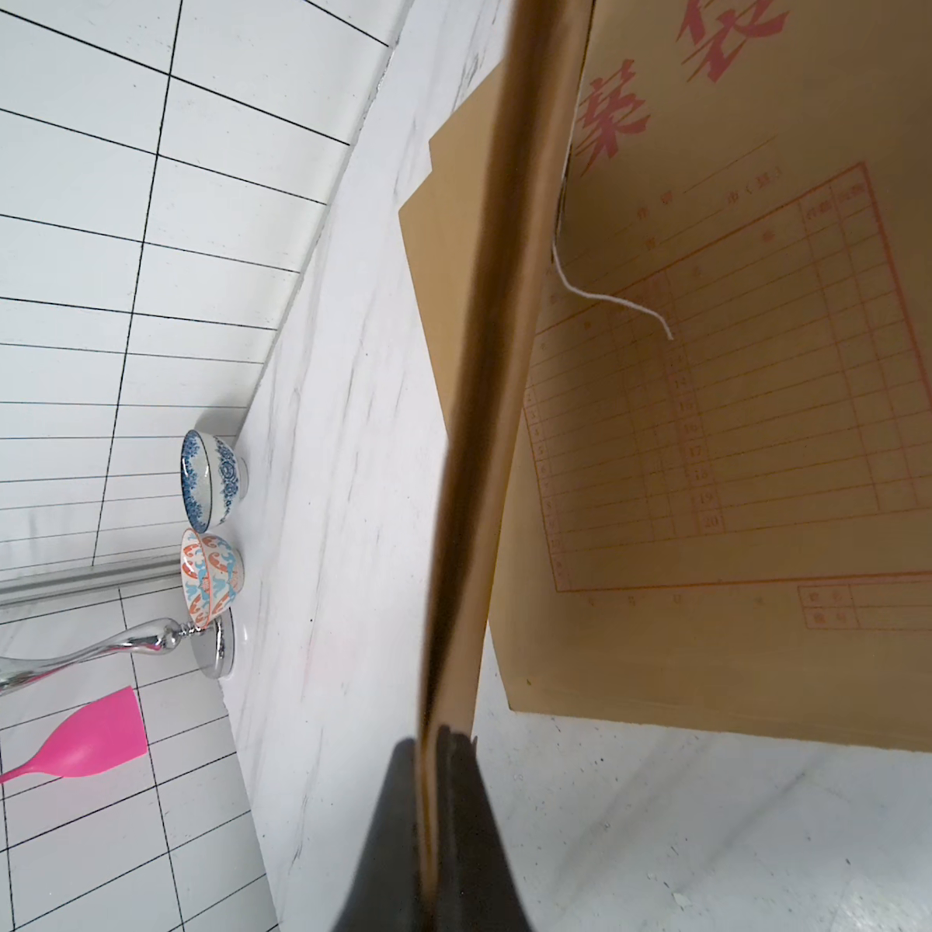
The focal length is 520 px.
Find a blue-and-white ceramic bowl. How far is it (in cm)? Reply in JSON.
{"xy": [214, 477], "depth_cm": 60.8}
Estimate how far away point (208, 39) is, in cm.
35.6
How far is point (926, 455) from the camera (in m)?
0.177
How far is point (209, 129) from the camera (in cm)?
39.8
